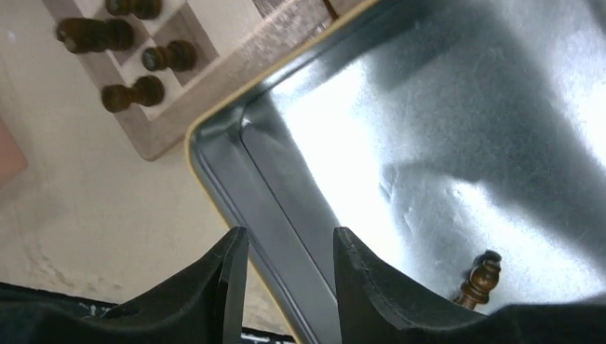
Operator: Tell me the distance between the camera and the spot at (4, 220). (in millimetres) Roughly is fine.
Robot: From the lens, the spot at (4, 220) is about 372mm away.
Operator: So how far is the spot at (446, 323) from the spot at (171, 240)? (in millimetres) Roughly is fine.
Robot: Straight-line distance, the spot at (446, 323) to the spot at (171, 240): 258mm.
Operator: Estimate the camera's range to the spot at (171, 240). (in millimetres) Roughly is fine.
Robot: The camera depth at the spot at (171, 240) is 293mm.
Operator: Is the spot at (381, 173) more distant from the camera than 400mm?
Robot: no
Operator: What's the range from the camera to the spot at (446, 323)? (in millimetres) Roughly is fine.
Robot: The range from the camera to the spot at (446, 323) is 65mm.
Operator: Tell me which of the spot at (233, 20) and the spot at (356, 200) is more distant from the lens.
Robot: Of the spot at (233, 20) and the spot at (356, 200), the one farther from the camera is the spot at (356, 200).
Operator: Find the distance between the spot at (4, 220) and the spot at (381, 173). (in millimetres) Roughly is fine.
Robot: The actual distance between the spot at (4, 220) and the spot at (381, 173) is close to 365mm.
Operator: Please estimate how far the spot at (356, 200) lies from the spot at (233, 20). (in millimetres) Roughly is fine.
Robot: As the crow flies, the spot at (356, 200) to the spot at (233, 20) is 111mm.
